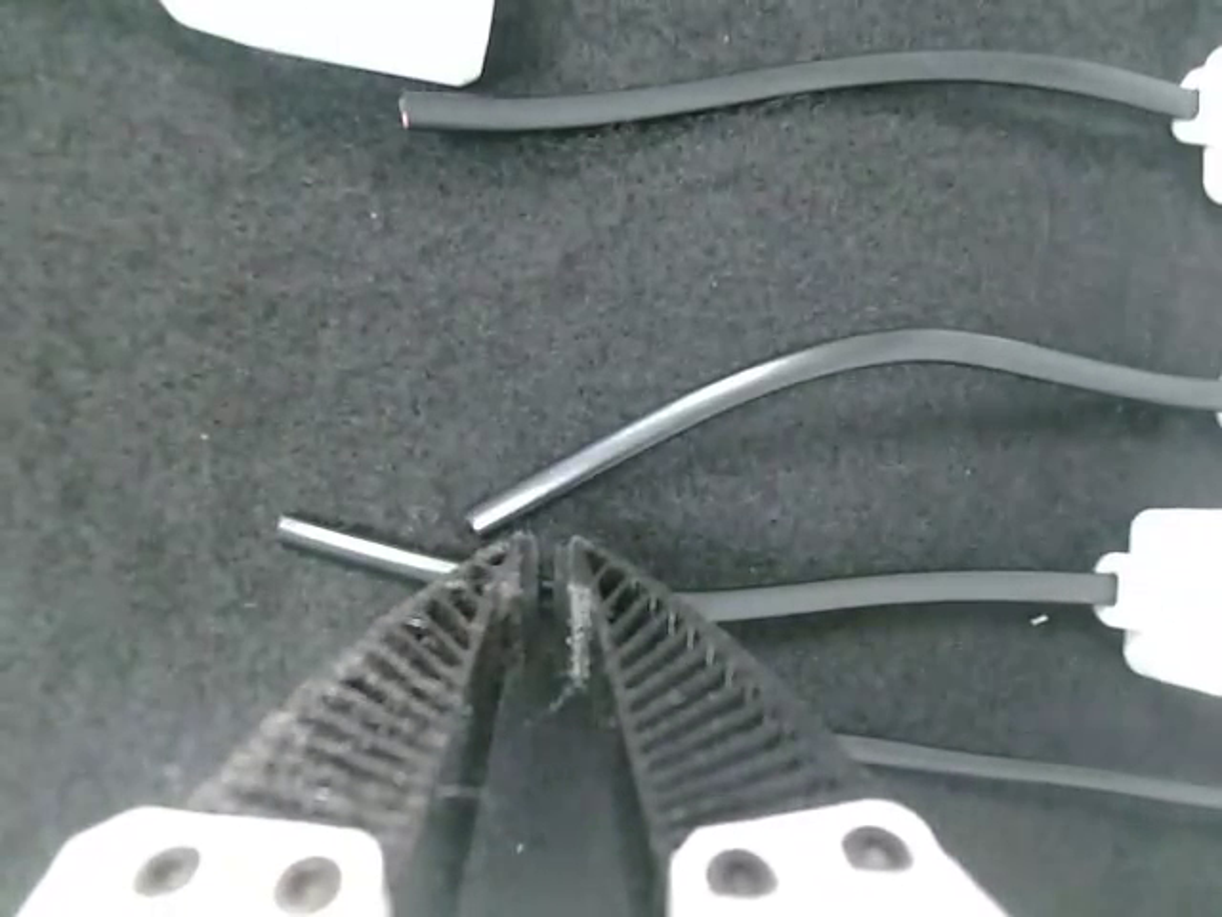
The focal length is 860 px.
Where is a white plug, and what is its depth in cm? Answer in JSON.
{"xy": [1171, 619], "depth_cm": 14.8}
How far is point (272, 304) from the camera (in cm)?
14.4
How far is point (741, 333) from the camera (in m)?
0.152
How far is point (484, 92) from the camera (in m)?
0.149
